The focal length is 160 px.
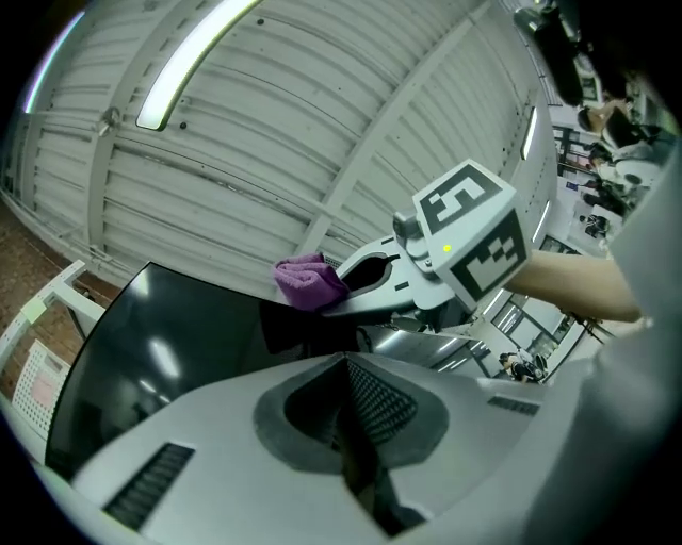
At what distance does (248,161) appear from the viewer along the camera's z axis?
90.7cm

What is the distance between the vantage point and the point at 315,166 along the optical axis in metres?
1.069

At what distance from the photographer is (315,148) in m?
1.000

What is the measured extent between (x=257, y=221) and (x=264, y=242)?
17.7cm

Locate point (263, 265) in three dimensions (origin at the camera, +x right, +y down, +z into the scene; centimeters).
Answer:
(-68.6, -7.8, 134.3)

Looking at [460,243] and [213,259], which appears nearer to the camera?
[460,243]

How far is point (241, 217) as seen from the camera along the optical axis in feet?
3.581

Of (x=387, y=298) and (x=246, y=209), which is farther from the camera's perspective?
(x=246, y=209)

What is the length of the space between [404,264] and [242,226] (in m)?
1.346

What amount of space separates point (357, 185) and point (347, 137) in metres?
0.390

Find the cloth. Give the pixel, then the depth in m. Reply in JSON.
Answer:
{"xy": [308, 282], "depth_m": 0.127}

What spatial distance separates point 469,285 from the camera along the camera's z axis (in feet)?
0.290

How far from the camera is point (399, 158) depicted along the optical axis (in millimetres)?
1189

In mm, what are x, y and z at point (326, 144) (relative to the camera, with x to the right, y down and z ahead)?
(-109, -972, 1003)

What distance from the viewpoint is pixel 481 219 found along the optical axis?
0.069m

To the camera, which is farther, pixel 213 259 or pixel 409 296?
pixel 213 259

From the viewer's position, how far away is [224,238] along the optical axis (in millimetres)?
1122

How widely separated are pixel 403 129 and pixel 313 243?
1265 mm
